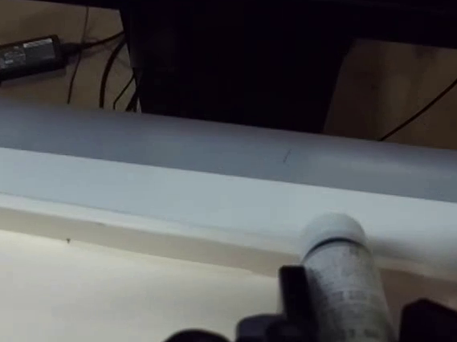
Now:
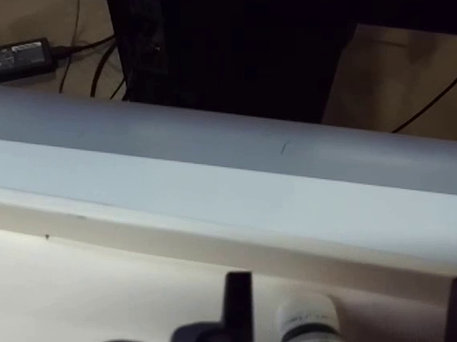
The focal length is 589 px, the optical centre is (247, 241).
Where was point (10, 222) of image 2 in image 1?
[36, 228]
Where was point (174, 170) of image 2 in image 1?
[185, 179]
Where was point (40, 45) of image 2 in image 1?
[51, 42]
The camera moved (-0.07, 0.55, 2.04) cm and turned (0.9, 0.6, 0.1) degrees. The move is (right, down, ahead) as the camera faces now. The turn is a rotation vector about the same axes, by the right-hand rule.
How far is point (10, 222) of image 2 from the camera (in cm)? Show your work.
Match in image 1: (36, 228)
Lens distortion: small
With the camera's turn undone = (36, 228) rotated by (-0.9, -0.6, -0.1) degrees = (29, 238)
Parallax in x = 29 − 10 = 19 px
Pixels from centre = 29 − 247 = -218 px
Depth = (focal length × move right − pixels from centre × move ahead) ÷ parallax = (589 × (-0.07) − (-218) × 2.04) ÷ 19 = (-41.23 − (-444.72)) ÷ 19 = 403.49 ÷ 19 = 21.2 cm
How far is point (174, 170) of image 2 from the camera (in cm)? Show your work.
Match in image 1: (185, 179)
Lens distortion: small
With the camera's turn undone = (185, 179) rotated by (-0.9, -0.6, -0.1) degrees = (179, 188)
Parallax in y = 188 − 170 = 18 px
Pixels from centre = 188 − 241 = -53 px
Depth = (focal length × move down − pixels from centre × move ahead) ÷ parallax = (589 × 0.55 − (-53) × 2.04) ÷ 18 = (323.95 − (-108.12)) ÷ 18 = 432.07 ÷ 18 = 24.0 cm
